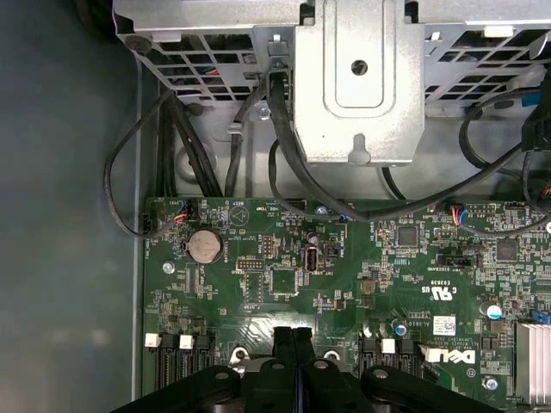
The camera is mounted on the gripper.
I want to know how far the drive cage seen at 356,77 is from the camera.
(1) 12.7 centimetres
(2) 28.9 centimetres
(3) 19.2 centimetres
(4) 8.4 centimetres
1
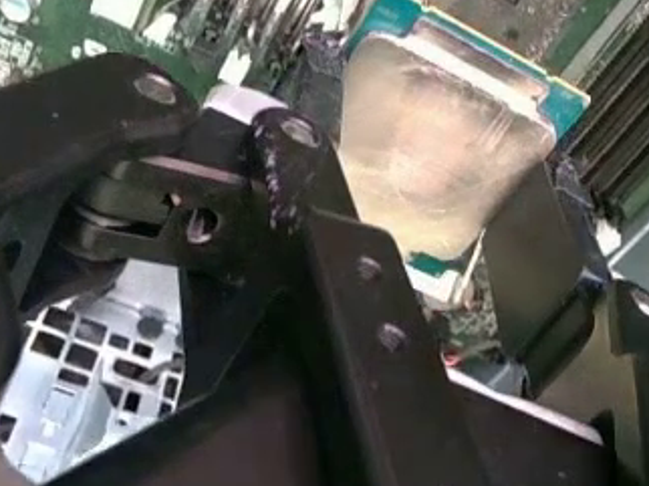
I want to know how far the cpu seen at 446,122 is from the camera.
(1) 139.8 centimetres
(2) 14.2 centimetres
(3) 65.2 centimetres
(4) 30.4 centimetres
2
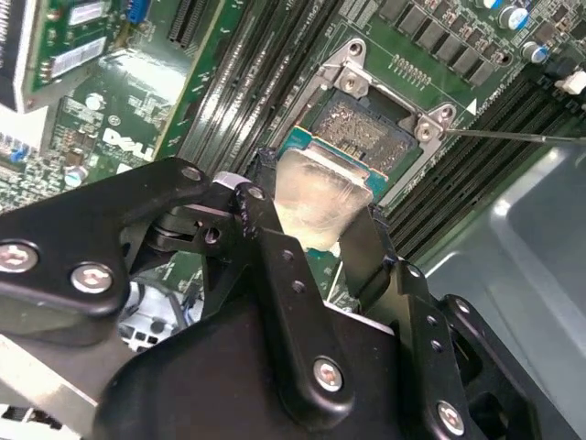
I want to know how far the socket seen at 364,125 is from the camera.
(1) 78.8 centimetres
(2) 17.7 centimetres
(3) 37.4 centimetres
2
